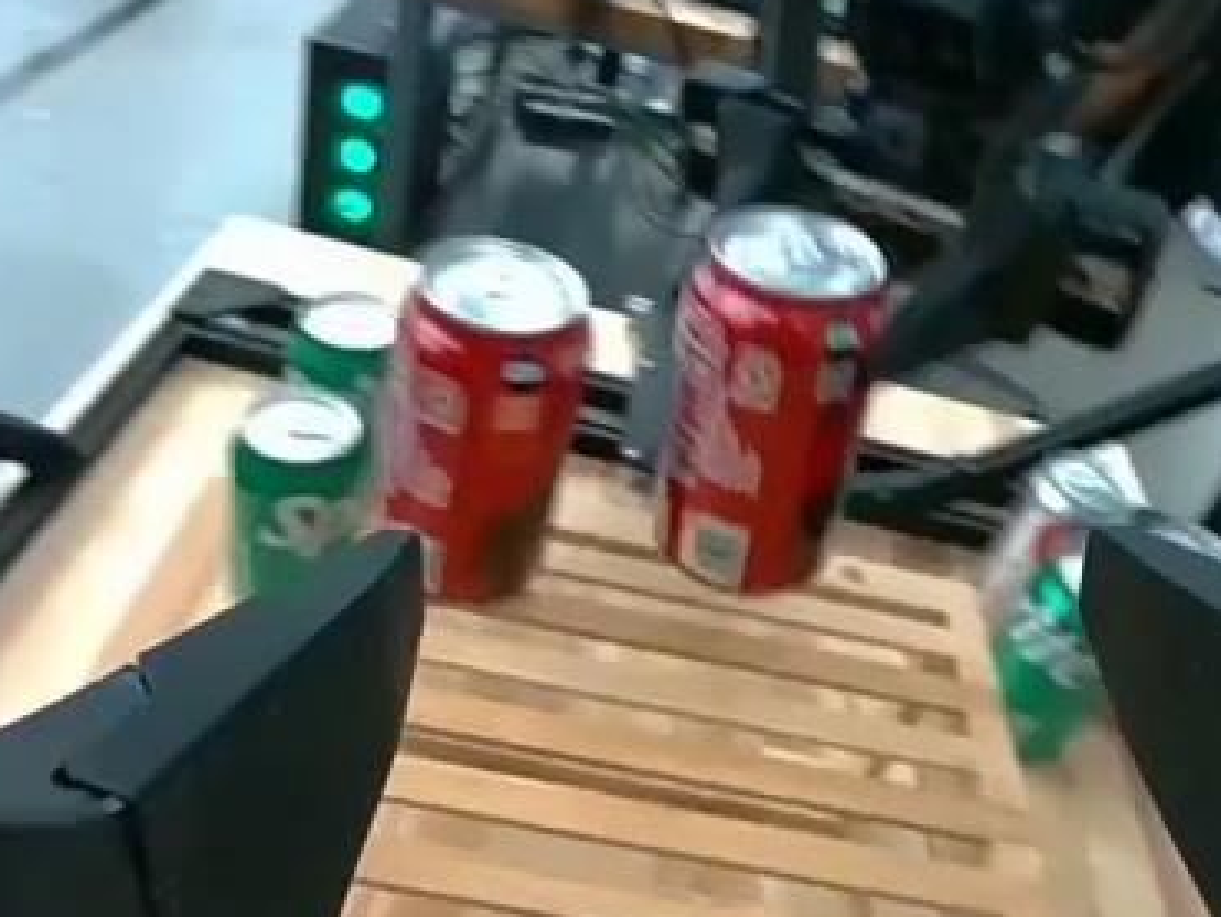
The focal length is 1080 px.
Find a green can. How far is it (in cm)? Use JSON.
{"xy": [1043, 653], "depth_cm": 57.0}
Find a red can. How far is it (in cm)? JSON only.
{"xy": [779, 322], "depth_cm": 31.6}
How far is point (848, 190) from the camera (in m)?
0.388
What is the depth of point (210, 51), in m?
3.074
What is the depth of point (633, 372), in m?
0.801
